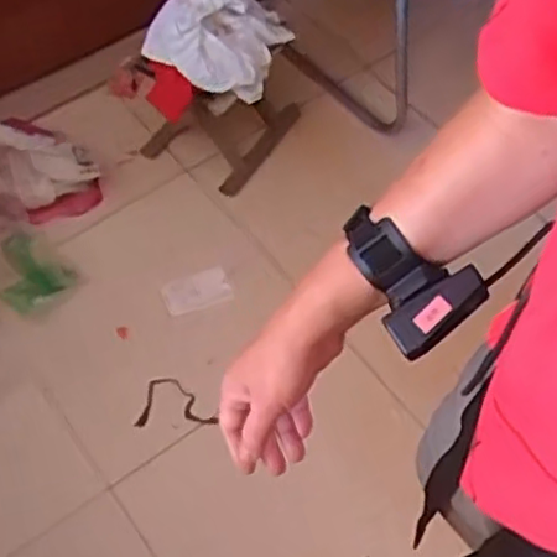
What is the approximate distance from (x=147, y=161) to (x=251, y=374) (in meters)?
1.154

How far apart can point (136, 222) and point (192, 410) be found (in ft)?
1.283

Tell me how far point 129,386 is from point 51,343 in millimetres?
156

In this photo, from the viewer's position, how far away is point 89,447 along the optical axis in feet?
4.526

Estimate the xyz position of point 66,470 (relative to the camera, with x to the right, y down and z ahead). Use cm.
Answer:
(-35.6, 32.3, 135.7)

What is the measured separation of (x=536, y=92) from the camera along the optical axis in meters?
0.373

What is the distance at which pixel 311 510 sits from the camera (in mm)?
1373

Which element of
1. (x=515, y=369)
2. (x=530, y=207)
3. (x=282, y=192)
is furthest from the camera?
(x=282, y=192)

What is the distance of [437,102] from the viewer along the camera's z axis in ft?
5.687

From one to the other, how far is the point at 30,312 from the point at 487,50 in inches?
47.61

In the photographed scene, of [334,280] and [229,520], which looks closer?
[334,280]

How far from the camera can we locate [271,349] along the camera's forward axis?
55.9cm

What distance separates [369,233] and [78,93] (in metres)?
1.353

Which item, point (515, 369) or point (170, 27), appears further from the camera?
point (170, 27)

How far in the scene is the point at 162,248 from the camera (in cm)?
154.9

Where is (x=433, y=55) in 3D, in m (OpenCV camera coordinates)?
(0.316, -0.454, 1.679)

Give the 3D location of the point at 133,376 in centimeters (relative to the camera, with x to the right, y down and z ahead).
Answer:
(-25.7, 17.4, 143.7)

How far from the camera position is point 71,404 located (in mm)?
1397

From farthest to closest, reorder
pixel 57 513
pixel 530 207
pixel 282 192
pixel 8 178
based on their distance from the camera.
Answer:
pixel 282 192 > pixel 8 178 > pixel 57 513 > pixel 530 207

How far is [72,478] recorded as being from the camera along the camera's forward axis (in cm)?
135.6

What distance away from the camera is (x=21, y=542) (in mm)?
1334

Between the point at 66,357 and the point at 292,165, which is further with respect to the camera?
the point at 292,165

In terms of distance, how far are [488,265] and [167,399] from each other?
97.9 cm
